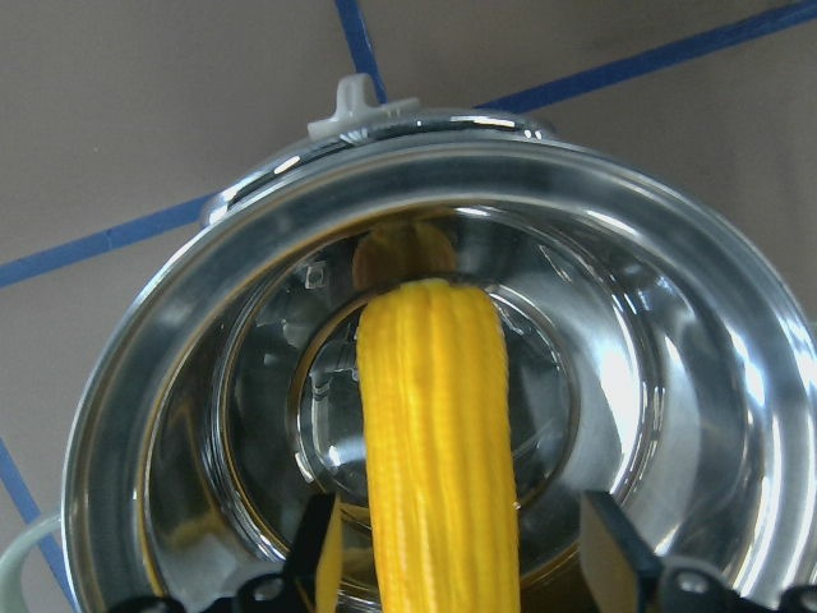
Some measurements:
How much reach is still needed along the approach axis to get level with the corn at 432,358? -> approximately 0.048 meters
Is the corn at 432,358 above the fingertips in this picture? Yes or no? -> yes
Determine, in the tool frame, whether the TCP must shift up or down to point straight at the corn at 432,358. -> up
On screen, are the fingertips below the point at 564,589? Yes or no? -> no
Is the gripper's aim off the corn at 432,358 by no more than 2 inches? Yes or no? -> yes
